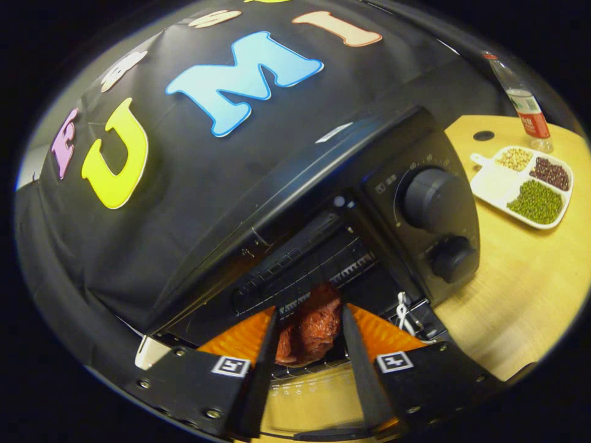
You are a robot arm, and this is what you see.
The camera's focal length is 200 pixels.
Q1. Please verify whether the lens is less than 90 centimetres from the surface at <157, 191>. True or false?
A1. True

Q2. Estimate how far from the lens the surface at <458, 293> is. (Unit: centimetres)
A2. 13.7

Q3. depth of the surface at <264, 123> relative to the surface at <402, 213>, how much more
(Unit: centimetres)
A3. 31.3

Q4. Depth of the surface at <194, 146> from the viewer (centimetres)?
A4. 41.0

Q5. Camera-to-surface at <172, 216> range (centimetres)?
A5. 46.6

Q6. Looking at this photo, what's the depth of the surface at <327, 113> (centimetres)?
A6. 39.9

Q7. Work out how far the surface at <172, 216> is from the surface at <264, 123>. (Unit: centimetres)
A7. 35.8

